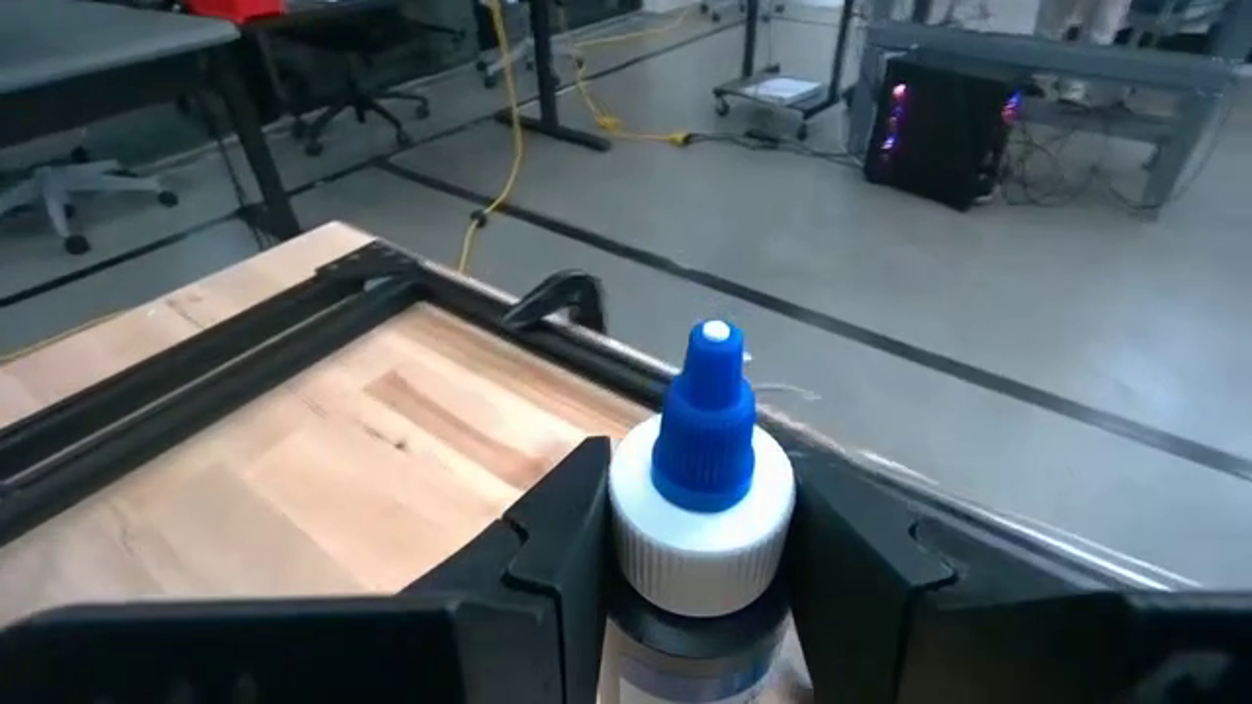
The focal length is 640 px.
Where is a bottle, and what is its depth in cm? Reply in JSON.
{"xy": [701, 480], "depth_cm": 8.2}
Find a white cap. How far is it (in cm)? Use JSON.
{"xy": [697, 558], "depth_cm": 8.0}
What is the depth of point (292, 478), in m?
0.372
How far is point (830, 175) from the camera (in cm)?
282.0
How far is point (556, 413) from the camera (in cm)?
41.0
